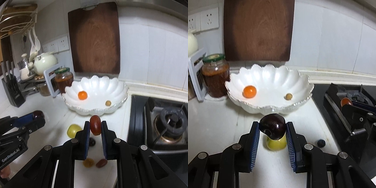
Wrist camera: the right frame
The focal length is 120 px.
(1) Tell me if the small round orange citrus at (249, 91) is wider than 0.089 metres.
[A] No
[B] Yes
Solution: [A]
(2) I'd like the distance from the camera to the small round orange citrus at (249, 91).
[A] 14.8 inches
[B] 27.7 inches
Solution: [A]
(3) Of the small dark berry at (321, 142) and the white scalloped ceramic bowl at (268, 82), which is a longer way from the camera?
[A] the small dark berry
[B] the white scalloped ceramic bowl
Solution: [B]
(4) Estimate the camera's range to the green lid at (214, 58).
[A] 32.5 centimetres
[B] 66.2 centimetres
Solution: [A]
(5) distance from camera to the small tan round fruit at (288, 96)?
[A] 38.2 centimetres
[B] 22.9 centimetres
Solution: [A]
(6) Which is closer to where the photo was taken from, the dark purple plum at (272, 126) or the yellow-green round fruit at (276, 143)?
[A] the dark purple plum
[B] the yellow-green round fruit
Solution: [A]
